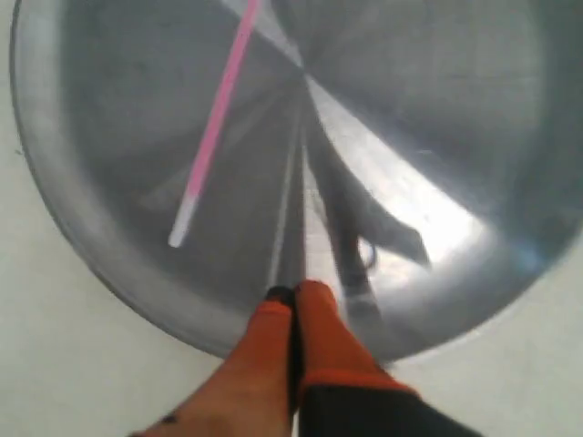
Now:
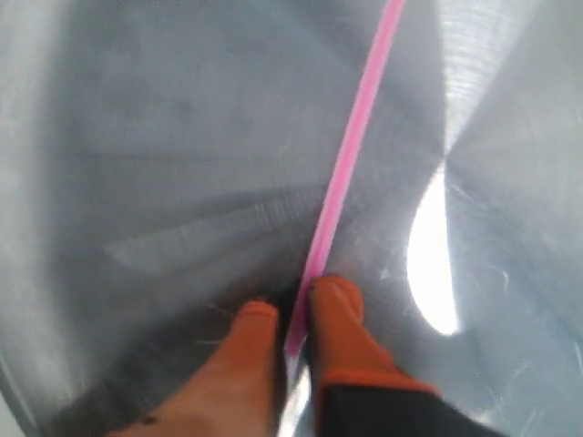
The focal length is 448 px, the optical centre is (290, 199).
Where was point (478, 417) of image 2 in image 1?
on the gripper
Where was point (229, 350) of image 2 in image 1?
on the gripper
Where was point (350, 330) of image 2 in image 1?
on the gripper
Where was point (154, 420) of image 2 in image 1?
on the gripper
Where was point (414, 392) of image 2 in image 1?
on the gripper
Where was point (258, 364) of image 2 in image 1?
on the gripper
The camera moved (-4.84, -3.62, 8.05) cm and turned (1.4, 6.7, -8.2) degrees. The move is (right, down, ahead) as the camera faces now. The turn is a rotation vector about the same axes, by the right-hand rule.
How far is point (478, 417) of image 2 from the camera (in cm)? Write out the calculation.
Same point in image 1: it moves with the camera, so can't triangulate
Depth by eye ≈ 6.1 cm
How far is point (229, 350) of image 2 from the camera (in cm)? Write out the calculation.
Same point in image 1: it moves with the camera, so can't triangulate
Depth by eye ≈ 8.6 cm
